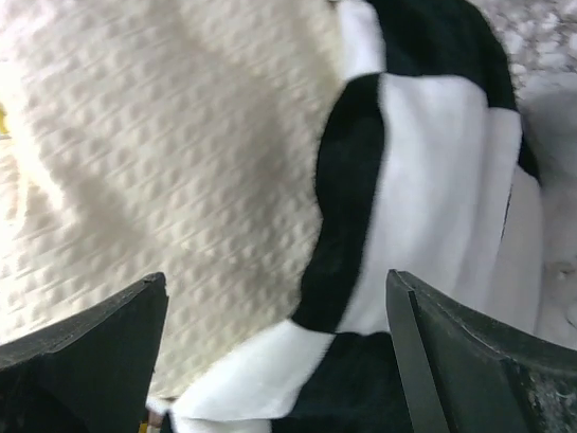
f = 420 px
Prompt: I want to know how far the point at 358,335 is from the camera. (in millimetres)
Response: The point at 358,335 sits about 232 mm away.

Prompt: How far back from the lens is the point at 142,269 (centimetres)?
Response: Estimated at 23.2 cm.

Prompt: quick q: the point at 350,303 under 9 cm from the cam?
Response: nope

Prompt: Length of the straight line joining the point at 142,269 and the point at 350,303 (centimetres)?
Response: Best guess: 11.7 cm.

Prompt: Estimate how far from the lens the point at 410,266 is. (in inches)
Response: Somewhere near 9.2 in.

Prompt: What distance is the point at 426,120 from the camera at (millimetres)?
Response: 234 mm from the camera.

